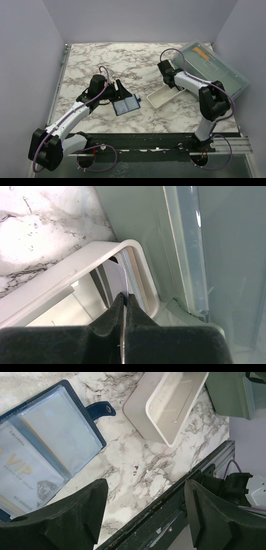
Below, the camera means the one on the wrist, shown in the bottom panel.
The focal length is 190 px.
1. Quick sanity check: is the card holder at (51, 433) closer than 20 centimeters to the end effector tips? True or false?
true
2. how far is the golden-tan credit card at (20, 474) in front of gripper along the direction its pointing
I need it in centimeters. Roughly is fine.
3
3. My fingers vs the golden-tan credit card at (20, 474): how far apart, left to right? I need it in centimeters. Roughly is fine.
left 14
